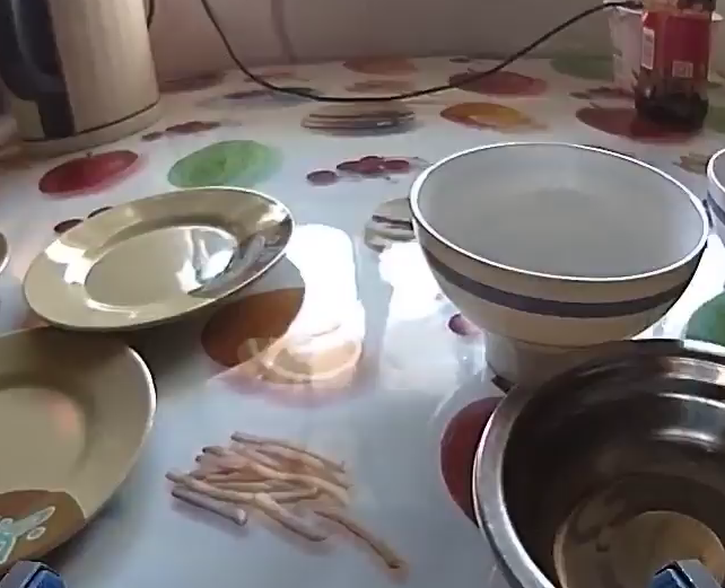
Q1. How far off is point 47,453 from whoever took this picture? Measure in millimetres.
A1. 254 mm

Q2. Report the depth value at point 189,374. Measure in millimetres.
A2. 295 mm

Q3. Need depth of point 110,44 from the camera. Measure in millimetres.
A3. 559 mm

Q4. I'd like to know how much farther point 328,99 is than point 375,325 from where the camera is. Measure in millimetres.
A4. 309 mm

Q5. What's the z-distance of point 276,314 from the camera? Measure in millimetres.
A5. 330 mm

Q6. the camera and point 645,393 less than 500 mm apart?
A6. yes

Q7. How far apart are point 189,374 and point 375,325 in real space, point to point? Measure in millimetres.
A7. 86 mm

